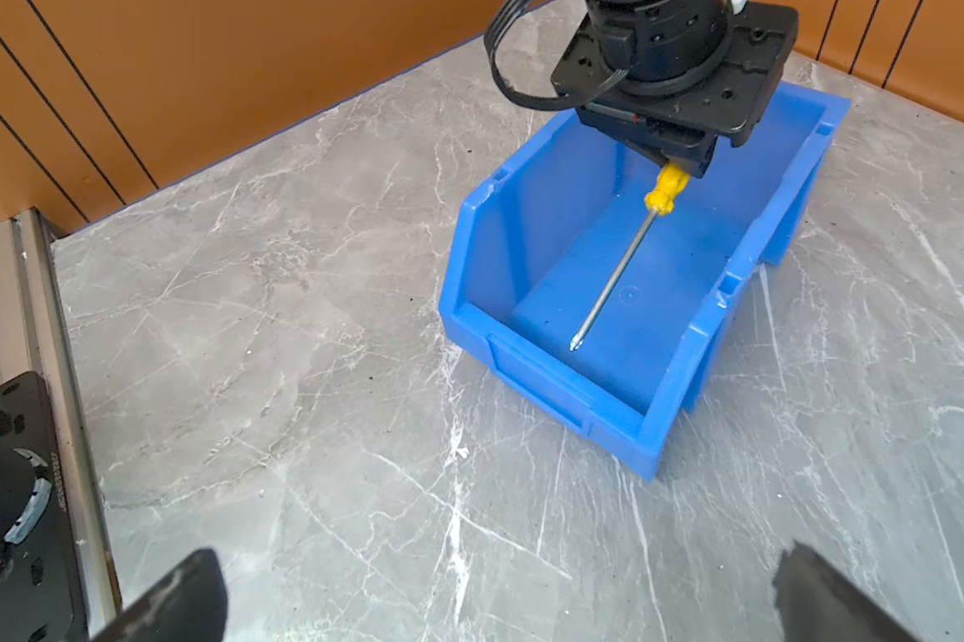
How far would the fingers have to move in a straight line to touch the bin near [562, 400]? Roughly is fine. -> 233 mm
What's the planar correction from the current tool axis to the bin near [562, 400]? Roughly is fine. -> 39 mm right and 128 mm down
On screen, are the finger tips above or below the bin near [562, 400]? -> below
